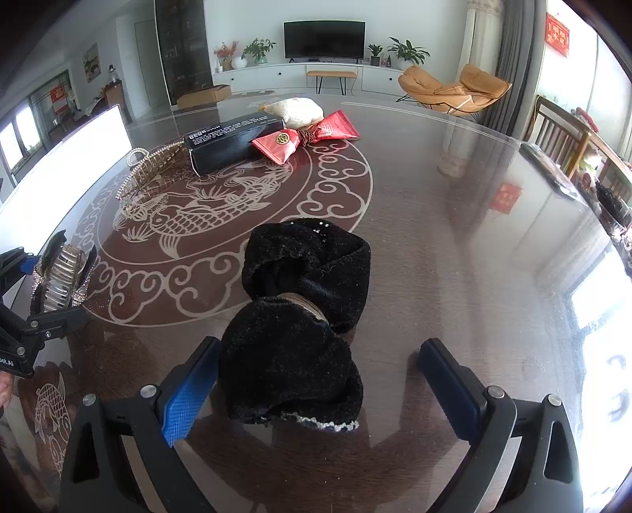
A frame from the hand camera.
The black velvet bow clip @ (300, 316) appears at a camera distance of 8.8 cm.
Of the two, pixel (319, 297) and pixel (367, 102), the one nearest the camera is pixel (319, 297).
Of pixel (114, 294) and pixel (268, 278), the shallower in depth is pixel (268, 278).
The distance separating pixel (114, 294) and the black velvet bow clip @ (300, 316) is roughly 15.2 cm.
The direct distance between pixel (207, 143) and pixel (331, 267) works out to 18.7 cm.
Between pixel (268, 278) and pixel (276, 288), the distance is 0.6 cm.
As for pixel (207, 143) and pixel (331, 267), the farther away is pixel (207, 143).
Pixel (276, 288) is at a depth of 11.0 cm.
